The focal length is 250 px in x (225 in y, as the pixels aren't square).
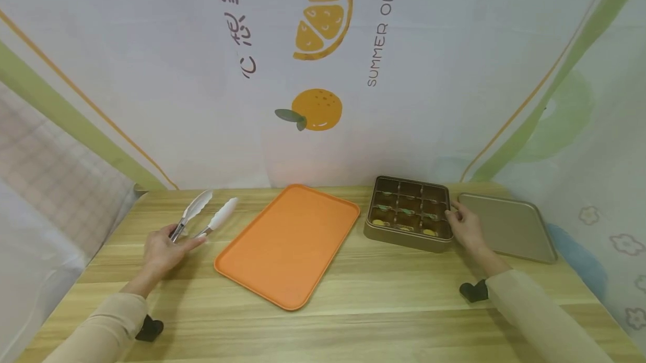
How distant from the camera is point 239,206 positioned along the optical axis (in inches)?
24.57

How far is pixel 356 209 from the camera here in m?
0.62

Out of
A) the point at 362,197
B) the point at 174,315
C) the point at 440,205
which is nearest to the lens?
the point at 174,315

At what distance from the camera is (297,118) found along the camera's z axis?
476 mm

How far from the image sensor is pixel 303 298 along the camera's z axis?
1.502ft

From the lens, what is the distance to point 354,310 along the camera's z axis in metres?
0.44

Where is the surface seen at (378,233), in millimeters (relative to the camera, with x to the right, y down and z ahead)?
(126, 132, 555)

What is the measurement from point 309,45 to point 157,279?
47.5 centimetres

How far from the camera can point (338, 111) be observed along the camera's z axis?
47.3cm

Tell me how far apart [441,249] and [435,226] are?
0.192 ft

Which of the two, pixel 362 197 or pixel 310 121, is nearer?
pixel 310 121

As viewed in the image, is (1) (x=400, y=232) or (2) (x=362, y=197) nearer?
(1) (x=400, y=232)

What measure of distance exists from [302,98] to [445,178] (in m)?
0.47

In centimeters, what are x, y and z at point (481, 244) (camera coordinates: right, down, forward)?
(29.0, 12.9, 44.0)

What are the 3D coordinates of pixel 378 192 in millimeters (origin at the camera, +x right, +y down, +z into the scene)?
(137, 31, 601)

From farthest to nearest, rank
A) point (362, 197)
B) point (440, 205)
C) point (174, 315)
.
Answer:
point (362, 197) → point (440, 205) → point (174, 315)

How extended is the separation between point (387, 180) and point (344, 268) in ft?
0.88

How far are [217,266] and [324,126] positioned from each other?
383 millimetres

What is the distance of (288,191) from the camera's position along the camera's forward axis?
2.178 feet

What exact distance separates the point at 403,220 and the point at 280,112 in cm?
38.5

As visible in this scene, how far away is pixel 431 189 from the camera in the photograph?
2.085ft

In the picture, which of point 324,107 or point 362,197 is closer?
point 324,107

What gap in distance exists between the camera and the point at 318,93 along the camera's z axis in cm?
44.1
